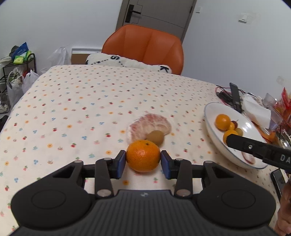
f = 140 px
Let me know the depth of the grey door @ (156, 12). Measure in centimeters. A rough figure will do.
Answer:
120 centimeters from the camera.
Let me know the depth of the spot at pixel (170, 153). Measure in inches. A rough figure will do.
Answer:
8 inches from the camera.
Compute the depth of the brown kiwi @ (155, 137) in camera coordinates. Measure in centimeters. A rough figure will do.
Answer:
20 centimeters.
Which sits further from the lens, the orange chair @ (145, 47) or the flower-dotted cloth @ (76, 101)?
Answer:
The more distant is the orange chair.
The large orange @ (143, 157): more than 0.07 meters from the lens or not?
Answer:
yes
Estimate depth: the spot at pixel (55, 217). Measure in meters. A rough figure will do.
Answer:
It's roughly 0.04 meters from the lens.
